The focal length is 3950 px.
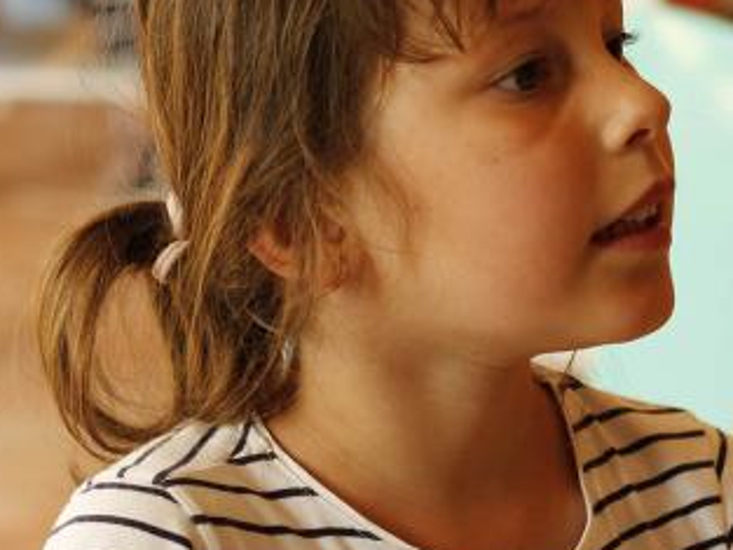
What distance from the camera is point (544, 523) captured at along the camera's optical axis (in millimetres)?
1658

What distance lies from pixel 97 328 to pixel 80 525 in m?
0.27

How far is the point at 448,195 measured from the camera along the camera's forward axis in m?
1.55

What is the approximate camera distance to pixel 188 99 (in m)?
1.64

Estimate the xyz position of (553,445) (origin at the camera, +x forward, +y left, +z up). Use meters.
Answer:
(1.71, -0.08, -0.07)

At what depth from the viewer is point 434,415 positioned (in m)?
1.64

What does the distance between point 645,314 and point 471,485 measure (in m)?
0.15

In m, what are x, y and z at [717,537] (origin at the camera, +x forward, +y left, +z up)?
(1.69, -0.15, -0.11)

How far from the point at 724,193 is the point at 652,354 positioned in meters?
0.12

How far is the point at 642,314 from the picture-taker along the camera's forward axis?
1537mm

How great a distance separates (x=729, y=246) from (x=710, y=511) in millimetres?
871

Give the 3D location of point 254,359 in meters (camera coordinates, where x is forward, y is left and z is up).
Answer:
(1.68, 0.05, -0.04)

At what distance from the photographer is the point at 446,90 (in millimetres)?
1550

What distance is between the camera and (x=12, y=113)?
9.37 meters

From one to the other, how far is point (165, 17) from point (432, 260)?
0.16 meters

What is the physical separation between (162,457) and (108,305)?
0.71 ft

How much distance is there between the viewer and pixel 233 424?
1643mm

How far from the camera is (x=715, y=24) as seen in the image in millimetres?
2738
